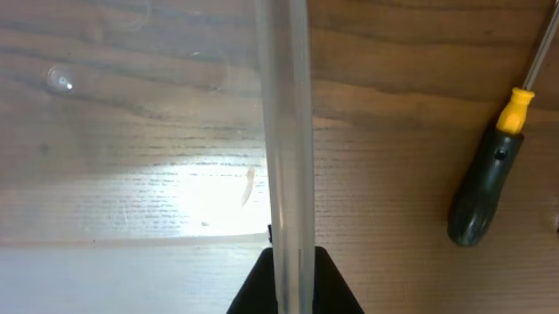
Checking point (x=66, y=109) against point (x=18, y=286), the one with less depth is point (x=66, y=109).
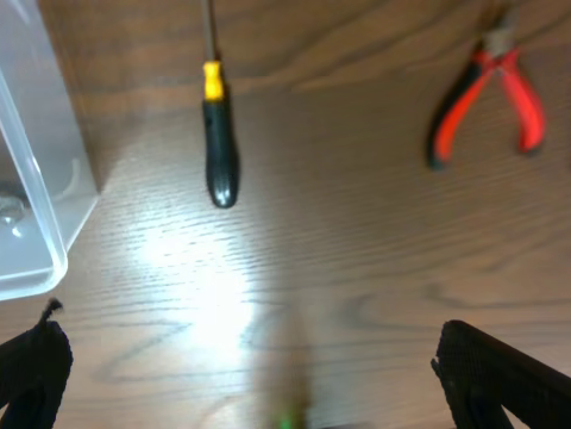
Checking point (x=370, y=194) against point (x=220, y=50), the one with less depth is point (x=220, y=50).
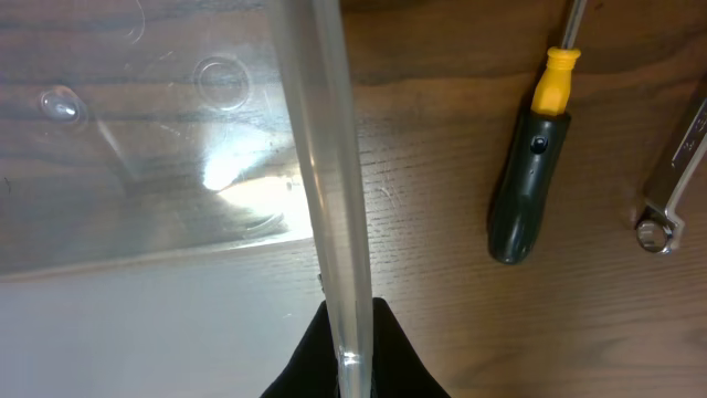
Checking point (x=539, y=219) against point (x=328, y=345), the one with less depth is point (x=328, y=345).
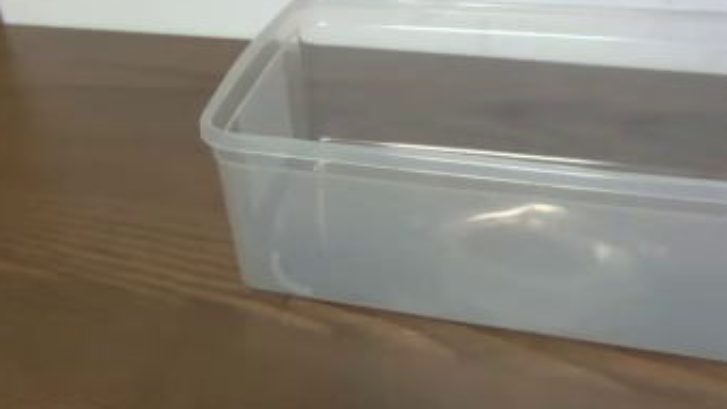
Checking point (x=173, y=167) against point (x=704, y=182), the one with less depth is point (x=704, y=182).
